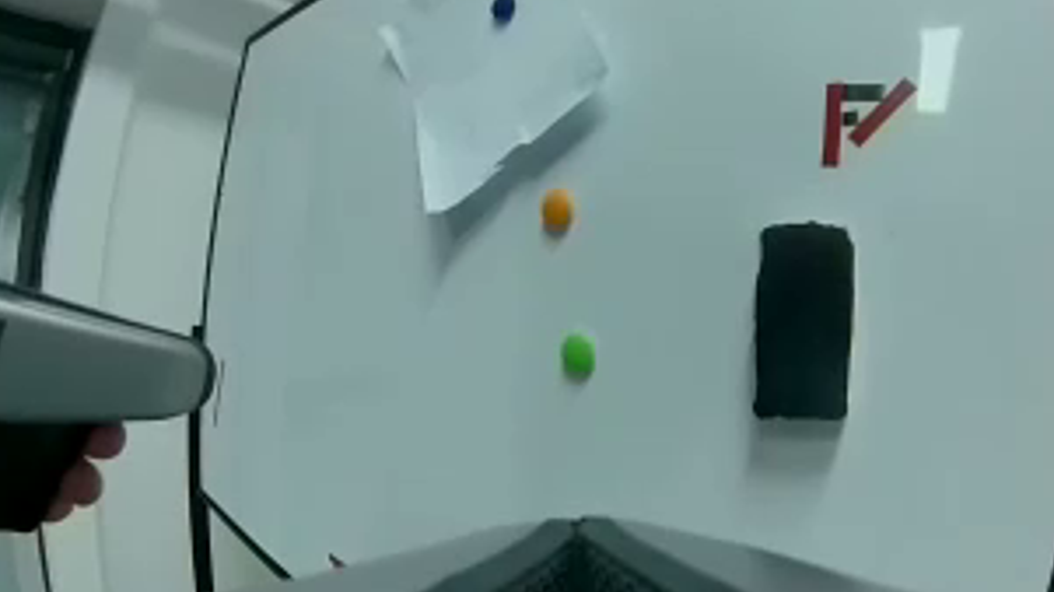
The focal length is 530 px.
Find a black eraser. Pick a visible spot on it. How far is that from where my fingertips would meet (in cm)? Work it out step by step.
Where the fingertips would meet: pixel (542, 502), depth ≈ 10.7 cm
Black eraser: pixel (803, 285), depth ≈ 29.0 cm
Ahead = object depth − fingertip depth = 29.0 − 10.7 = 18.3 cm
Right of the fingertips ≈ 13.8 cm
Down from the fingertips ≈ -3.5 cm
Total distance = √(ahead² + right² + down²) = √(18.3² + 13.8² + (-3.5)²) = 23.2 cm
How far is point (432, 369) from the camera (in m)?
0.499
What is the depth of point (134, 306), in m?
0.904
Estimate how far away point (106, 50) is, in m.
0.829
